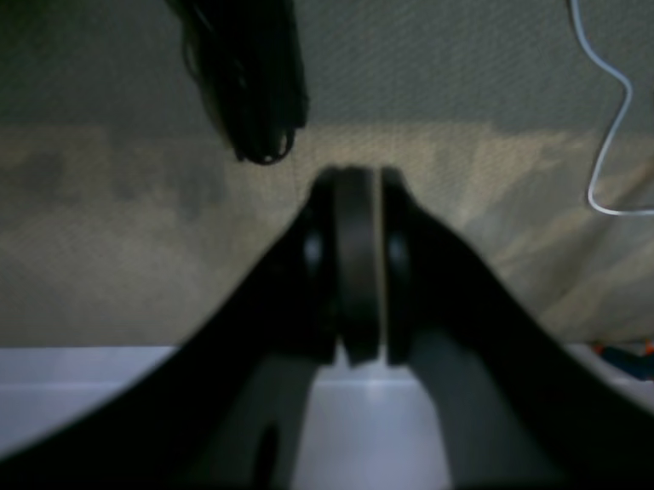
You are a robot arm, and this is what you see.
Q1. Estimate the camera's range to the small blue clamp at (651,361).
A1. 909 millimetres

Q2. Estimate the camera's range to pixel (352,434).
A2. 964 millimetres

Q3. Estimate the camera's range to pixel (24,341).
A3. 1060 millimetres

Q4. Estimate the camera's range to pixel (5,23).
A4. 586 millimetres

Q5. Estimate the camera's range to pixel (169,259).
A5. 866 millimetres

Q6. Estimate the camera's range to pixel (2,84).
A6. 642 millimetres

